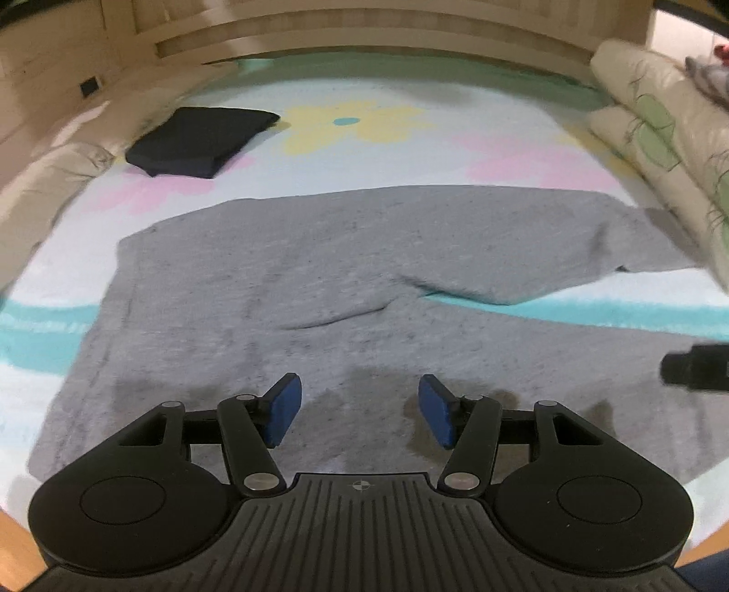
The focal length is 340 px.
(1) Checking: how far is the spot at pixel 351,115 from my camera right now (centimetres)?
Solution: 61.0 cm
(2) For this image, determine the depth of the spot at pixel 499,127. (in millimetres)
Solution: 605 mm
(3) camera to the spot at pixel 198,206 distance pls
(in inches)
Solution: 16.8 in
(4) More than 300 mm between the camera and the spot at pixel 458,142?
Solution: yes
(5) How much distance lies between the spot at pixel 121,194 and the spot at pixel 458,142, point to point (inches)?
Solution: 24.4 in
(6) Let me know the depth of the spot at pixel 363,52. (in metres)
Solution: 0.938 m
